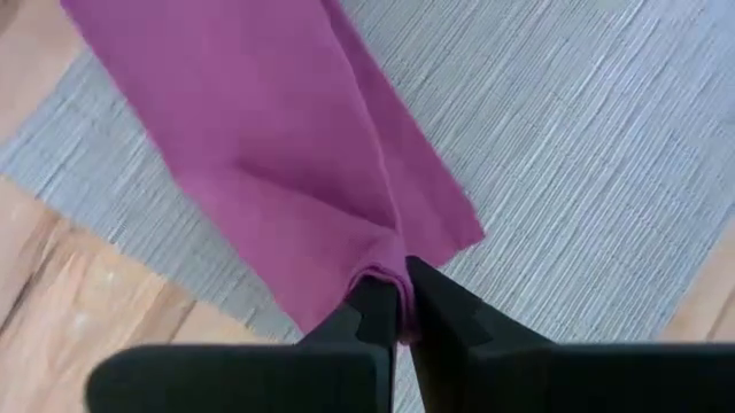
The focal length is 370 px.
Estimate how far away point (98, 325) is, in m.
0.18
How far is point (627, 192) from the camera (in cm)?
23.5
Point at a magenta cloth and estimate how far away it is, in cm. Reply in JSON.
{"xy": [304, 164], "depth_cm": 19.3}
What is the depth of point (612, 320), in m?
0.24
